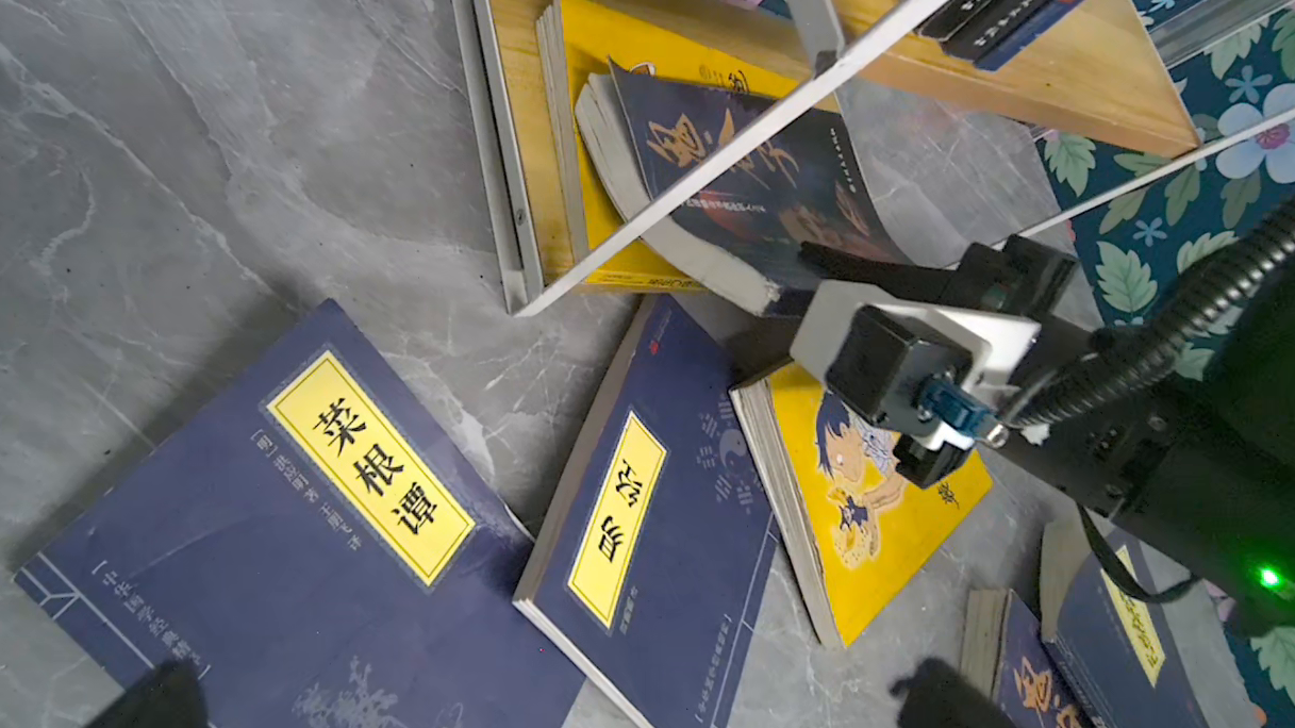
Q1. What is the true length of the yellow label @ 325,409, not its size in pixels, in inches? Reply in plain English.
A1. Based on the photo, the length of the yellow label @ 325,409 is estimated at 3.6 inches.

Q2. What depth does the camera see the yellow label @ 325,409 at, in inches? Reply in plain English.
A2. The distance between the lens and the yellow label @ 325,409 is 10.9 inches.

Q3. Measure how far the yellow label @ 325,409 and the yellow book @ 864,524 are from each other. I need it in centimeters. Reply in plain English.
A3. In the real scene, the yellow label @ 325,409 and the yellow book @ 864,524 are separated by 31.7 centimeters, point to point.

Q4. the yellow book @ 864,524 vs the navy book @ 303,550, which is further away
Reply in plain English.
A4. From the camera's viewpoint, the farther of the yellow book @ 864,524 and the navy book @ 303,550 is the yellow book.

